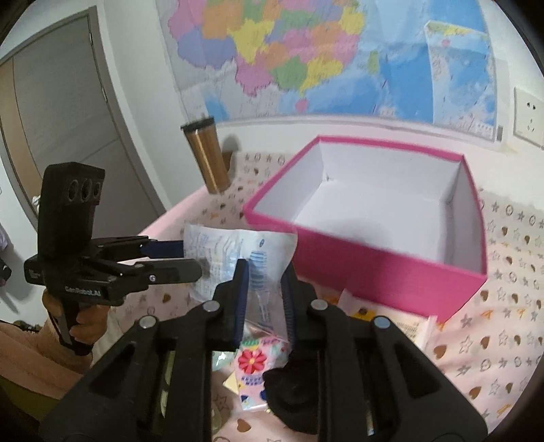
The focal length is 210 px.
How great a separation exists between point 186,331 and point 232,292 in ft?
0.095

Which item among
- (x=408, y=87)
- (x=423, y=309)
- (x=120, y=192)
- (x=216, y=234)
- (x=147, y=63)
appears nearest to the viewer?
(x=216, y=234)

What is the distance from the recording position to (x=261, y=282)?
0.118 metres

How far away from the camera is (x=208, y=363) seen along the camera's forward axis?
0.173 feet

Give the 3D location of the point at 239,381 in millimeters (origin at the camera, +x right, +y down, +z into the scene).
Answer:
(-23, 150, 142)

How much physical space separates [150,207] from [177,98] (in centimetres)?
96.6

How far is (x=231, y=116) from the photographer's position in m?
0.559

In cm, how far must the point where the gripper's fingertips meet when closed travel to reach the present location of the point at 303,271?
15.5

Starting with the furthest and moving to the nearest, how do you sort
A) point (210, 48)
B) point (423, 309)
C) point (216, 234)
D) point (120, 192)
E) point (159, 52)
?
point (120, 192), point (159, 52), point (210, 48), point (423, 309), point (216, 234)

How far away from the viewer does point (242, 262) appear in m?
0.112

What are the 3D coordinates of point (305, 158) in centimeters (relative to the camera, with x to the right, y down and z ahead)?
(7.2, -9.9, 36.3)

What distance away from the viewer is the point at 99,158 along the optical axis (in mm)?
996

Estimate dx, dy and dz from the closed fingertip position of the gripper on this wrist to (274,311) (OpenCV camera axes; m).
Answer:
(0.005, 0.023, -0.011)

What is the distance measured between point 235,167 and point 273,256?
528 mm

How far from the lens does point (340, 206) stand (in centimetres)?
36.9

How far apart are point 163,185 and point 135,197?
224 mm

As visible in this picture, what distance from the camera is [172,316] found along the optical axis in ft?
0.875

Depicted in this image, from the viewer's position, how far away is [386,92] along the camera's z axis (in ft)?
0.902

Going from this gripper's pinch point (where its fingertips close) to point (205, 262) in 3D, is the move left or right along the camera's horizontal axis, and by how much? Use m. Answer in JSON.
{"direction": "left", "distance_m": 0.046}

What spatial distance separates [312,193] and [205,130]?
0.933 ft

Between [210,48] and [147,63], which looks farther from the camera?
[147,63]

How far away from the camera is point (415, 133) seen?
283 millimetres

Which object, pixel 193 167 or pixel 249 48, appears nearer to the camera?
pixel 249 48

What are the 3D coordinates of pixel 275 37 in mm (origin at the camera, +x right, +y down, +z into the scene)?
(23, -371, 324)

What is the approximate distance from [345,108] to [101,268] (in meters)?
0.436

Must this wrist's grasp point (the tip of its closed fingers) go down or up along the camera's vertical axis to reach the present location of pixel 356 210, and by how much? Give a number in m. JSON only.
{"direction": "up", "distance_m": 0.042}

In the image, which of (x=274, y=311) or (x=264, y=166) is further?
(x=264, y=166)
